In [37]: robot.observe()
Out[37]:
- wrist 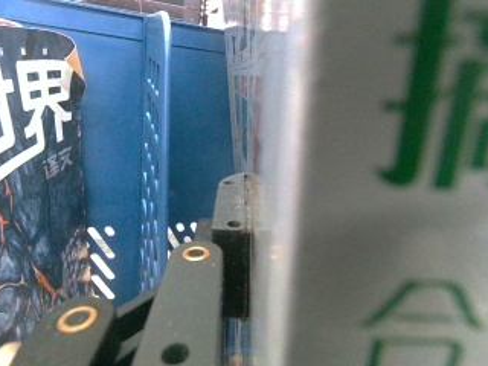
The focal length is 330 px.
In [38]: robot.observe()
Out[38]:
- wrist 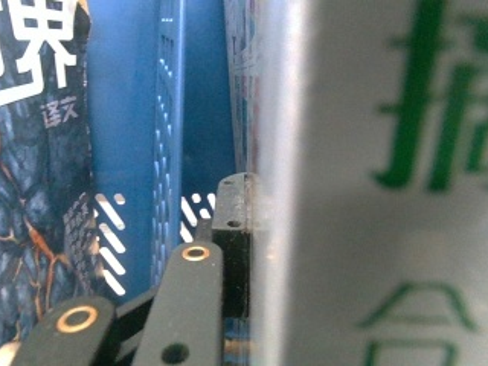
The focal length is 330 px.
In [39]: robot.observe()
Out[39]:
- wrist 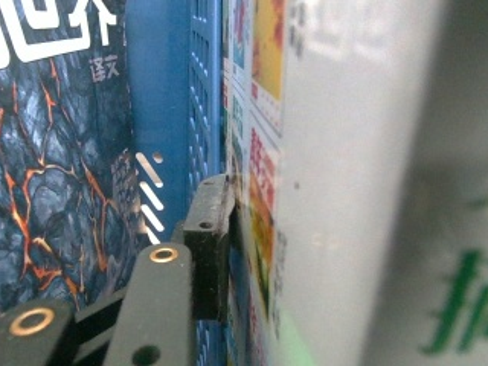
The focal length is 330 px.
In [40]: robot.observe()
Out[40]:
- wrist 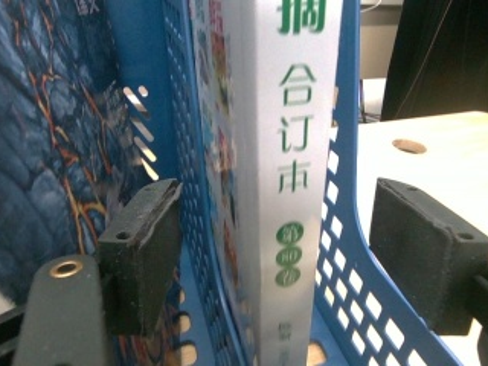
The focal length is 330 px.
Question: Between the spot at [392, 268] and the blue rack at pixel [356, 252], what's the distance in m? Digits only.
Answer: 0.101

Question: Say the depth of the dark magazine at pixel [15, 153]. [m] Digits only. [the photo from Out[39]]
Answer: 0.091

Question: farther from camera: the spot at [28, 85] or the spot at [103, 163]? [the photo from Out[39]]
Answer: spot at [103, 163]

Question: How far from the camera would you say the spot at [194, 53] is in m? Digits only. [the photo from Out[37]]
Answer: 0.202

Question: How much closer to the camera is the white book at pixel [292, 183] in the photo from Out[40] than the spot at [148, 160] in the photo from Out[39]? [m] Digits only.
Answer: 0.152

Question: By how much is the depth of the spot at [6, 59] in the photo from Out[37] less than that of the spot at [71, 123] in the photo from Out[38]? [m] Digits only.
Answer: 0.036

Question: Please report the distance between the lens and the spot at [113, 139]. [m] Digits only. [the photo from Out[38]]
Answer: 0.192

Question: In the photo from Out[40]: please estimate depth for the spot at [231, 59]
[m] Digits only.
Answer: 0.075

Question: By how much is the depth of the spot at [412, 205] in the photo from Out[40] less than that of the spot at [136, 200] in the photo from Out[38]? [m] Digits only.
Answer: 0.130

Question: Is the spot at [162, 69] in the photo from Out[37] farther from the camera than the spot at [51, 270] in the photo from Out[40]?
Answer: yes

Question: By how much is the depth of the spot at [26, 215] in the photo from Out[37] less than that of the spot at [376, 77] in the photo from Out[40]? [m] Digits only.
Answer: 1.601

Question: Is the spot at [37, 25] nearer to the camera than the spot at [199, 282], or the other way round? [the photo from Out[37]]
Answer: spot at [199, 282]

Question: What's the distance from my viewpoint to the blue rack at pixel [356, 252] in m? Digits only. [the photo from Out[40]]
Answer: 0.189

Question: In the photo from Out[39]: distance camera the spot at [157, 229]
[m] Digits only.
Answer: 0.252

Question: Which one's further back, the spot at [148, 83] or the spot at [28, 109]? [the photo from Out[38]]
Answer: spot at [148, 83]

